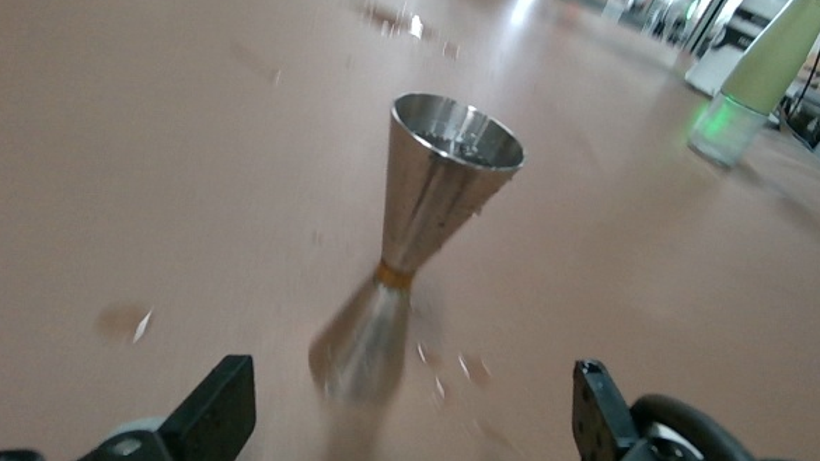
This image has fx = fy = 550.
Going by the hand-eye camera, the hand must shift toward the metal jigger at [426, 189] up.
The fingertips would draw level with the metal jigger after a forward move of 37 millimetres.
